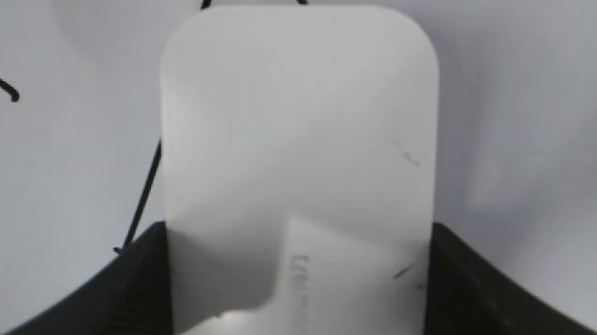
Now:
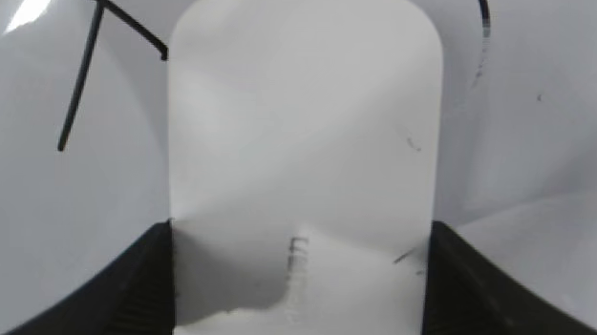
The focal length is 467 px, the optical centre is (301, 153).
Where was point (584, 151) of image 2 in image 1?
[457, 145]
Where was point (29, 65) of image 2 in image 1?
out of view
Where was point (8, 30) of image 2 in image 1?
out of view
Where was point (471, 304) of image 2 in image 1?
on the gripper
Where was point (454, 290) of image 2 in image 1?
on the gripper
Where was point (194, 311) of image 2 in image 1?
moved
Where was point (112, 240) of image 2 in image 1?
[26, 266]
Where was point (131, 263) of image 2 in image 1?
on the gripper
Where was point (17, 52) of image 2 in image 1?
out of view
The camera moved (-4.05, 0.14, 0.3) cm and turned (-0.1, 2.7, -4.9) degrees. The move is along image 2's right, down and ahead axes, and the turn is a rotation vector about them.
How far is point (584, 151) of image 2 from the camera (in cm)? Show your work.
In image 1: (457, 145)
Lens distortion: small
Corrected for the turn = (457, 145) rotated by (0.1, -2.7, 4.9) degrees = (433, 157)
Disparity in x = 433 - 584 = -151 px
Pixels from centre = 433 - 301 = 132 px
Depth = (focal length * move right - pixels from centre * move ahead) / disparity = (467 * (-4.05) - 132 * 0.3) / (-151) = (-1891.35 - 39.6) / (-151) = -1930.95 / (-151) = 12.8 cm
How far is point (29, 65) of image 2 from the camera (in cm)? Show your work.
In image 1: out of view, so can't triangulate
Depth ~ 13.3 cm
